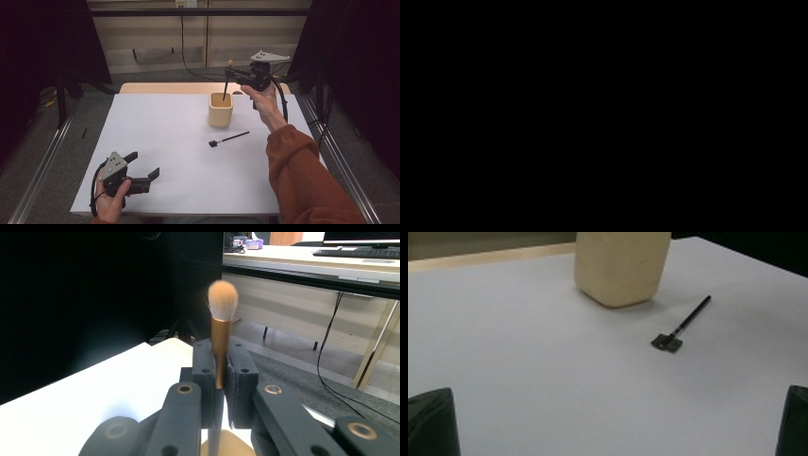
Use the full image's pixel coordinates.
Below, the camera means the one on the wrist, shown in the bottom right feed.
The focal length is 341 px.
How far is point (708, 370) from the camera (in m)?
0.305
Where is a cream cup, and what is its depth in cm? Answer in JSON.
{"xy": [625, 247], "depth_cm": 33.4}
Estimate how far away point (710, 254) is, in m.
0.591
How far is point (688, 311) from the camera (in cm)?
40.0
